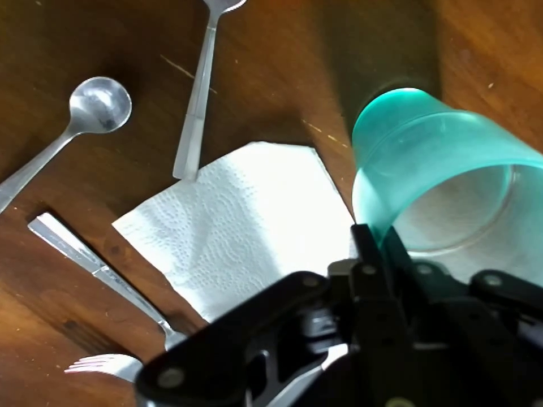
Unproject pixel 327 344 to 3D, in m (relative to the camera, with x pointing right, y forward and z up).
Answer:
(0.017, 0.124, -0.042)

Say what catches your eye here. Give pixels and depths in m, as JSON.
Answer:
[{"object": "white napkin", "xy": [251, 221], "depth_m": 0.305}, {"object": "green cup", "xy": [443, 141], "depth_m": 0.158}]

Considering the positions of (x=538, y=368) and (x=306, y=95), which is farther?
(x=306, y=95)

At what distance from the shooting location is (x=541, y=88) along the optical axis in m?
0.274

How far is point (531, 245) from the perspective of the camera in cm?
17.5

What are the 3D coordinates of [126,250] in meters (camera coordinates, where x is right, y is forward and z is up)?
(-0.104, 0.307, -0.034)

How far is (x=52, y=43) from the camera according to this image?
0.239 m

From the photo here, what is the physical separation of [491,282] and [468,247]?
0.091 metres

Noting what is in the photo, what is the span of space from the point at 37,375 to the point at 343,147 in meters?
0.311

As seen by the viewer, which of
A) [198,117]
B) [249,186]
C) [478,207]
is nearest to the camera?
[478,207]

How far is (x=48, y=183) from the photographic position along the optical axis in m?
0.277

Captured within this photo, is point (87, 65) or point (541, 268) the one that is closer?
point (541, 268)

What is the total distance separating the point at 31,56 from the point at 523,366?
0.886ft

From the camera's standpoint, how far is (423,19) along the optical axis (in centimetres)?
24.6

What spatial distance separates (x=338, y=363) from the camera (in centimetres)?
9.1

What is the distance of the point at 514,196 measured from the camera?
18.8 cm

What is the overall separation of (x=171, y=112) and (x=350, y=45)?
0.118 metres

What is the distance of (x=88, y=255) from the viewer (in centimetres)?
30.4
